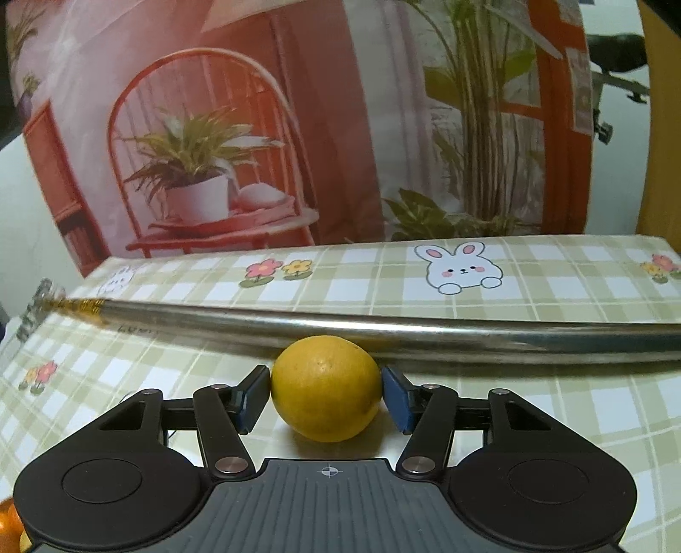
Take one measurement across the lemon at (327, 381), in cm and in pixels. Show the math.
Real size ≈ 4.8 cm
Endpoints: (327, 335), (327, 443)
Size in the image = 443 - 335 = 108 px
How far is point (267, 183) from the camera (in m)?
0.523
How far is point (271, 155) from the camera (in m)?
0.490
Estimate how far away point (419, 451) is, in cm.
6.2
